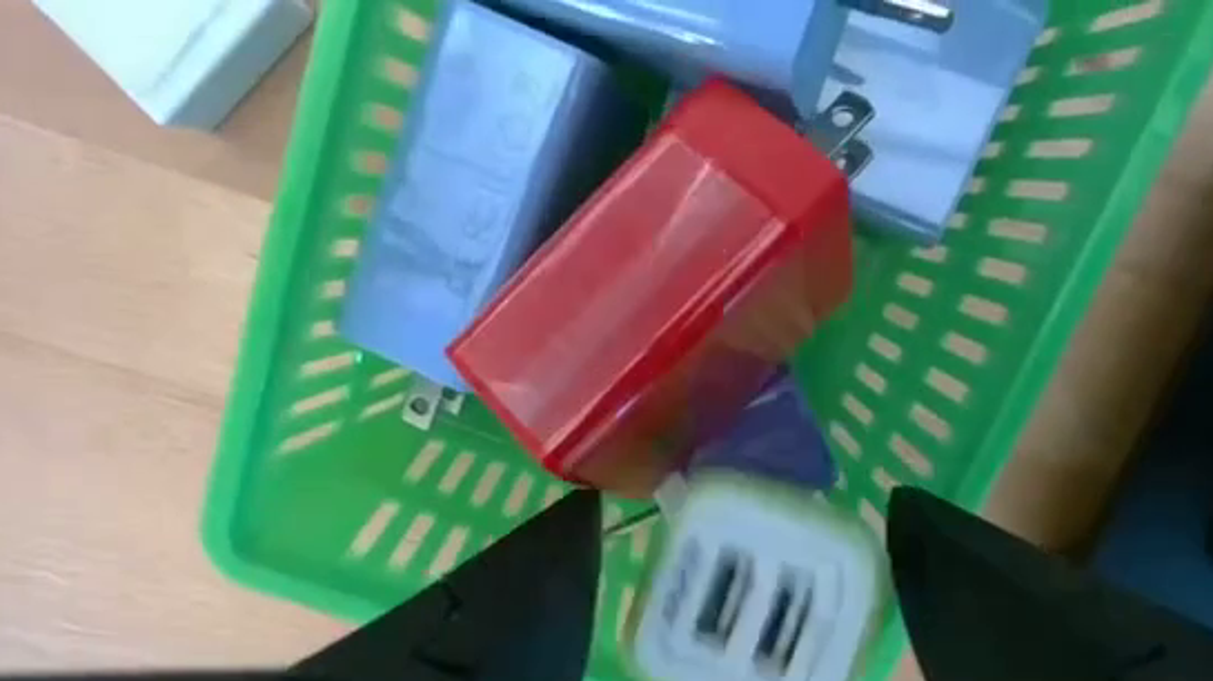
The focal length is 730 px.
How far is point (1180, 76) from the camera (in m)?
0.095
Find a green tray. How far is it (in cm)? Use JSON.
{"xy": [277, 524], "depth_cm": 11.6}
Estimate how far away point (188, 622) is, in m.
0.183
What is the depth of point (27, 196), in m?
0.155
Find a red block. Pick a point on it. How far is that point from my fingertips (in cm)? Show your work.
Where the fingertips would meet: at (754, 521), depth ≈ 10.9 cm
Red block: at (653, 265), depth ≈ 8.7 cm
Forward = object depth − fingertip depth = 8.7 − 10.9 = -2.2 cm
Right of the fingertips ≈ -1.4 cm
Down from the fingertips ≈ -3.4 cm
Total distance = √(forward² + right² + down²) = √((-2.2)² + (-1.4)² + (-3.4)²) = 4.3 cm
